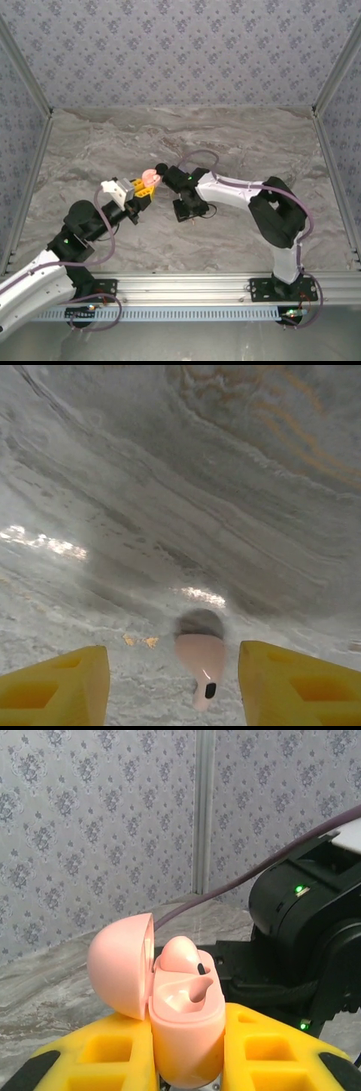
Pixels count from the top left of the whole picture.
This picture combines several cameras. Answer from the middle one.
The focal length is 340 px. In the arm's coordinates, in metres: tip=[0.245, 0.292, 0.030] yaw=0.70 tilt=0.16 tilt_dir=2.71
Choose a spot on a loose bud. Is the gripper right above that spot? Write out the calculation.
Loose bud: pixel (201, 659)
Spot straight below the gripper: (176, 634)
Gap right in the picture ≈ 0.008 m
Gap up in the picture ≈ -0.006 m
Picture right, in the arm's axes = (cos(yaw), sin(yaw)) = (cos(0.70), sin(0.70)) = (0.765, 0.644)
Picture up, in the arm's axes = (-sin(yaw), cos(yaw)) = (-0.644, 0.765)
Move = gap right × picture right + gap up × picture up = 0.008 × (0.765, 0.644) + (-0.006) × (-0.644, 0.765) = (0.010, 0.001) m
New position = tip + move = (0.245, 0.292) + (0.010, 0.001) = (0.255, 0.293) m
Length of the move = √(0.010² + 0.001²) = 0.010 m
Lined up (within 0.02 m)? 0.010 < 0.02, so yes
